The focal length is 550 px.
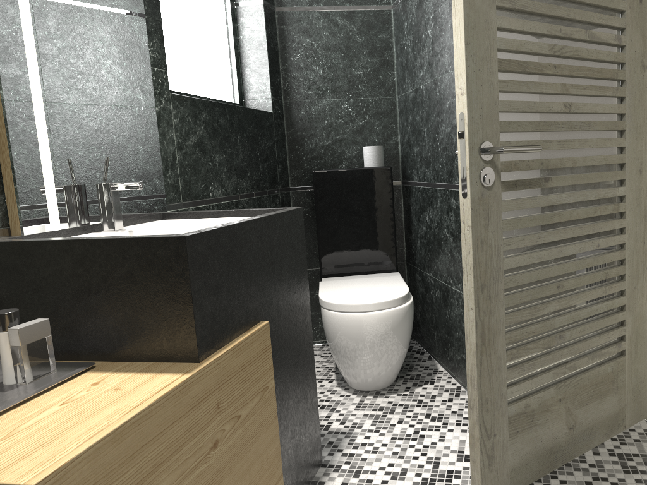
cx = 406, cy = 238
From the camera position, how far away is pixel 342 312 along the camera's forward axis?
8.83 feet

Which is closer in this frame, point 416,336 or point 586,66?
point 586,66

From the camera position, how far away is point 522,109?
1.86m

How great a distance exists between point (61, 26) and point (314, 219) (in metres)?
2.06

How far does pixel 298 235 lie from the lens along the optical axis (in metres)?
2.07

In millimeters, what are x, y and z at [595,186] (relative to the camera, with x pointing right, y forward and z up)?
(742, 2164, 203)

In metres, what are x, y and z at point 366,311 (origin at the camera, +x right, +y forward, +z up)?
(-0.19, 2.67, -0.35)

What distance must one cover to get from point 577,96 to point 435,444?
1.53 m

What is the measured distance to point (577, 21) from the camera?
2013 millimetres

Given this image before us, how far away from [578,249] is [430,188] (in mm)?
1209

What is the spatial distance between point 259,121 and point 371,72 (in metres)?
0.84

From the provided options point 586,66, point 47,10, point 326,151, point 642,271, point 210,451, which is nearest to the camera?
point 210,451

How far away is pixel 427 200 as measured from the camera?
10.6 feet

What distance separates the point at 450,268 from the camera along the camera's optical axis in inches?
116

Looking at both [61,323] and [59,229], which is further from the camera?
[59,229]

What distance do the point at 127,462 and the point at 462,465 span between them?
4.67 ft

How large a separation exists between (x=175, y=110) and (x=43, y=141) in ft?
2.60

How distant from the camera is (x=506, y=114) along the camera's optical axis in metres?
1.84

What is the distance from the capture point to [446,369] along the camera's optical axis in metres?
3.16

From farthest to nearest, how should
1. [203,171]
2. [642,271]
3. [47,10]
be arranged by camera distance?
[203,171] → [642,271] → [47,10]

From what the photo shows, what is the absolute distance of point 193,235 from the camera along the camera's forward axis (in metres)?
1.38

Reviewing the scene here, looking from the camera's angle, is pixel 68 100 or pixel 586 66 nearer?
pixel 68 100

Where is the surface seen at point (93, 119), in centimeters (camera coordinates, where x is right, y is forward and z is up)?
(-104, 184, 39)
